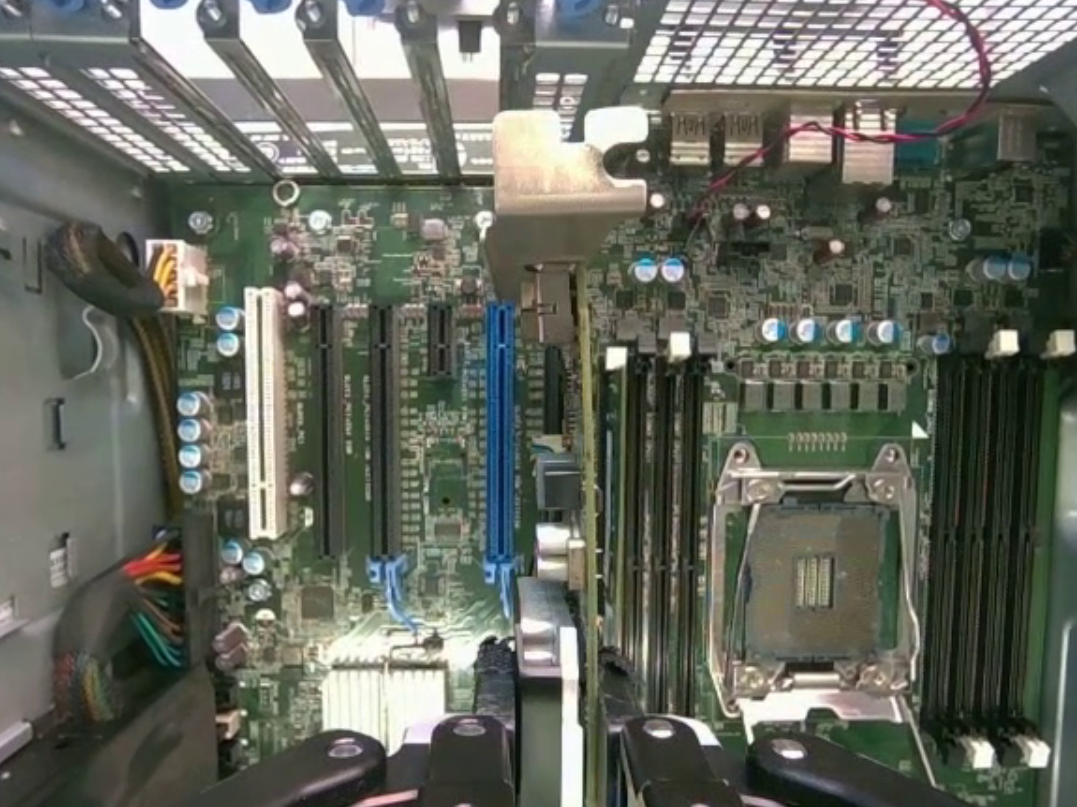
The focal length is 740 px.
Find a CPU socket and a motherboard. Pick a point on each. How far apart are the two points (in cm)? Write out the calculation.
CPU socket: pixel (811, 545), depth ≈ 27.0 cm
Motherboard: pixel (800, 332), depth ≈ 25.7 cm
Gap in the image plane ≈ 7.7 cm
Depth gap = 27.0 − 25.7 = 1.3 cm
Straight-line distance = √(gap in the image plane² + depth gap²) = √(7.7² + 1.3²) = 7.8 cm
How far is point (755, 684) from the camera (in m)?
0.27
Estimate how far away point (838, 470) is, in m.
0.27
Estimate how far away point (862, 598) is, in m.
0.27
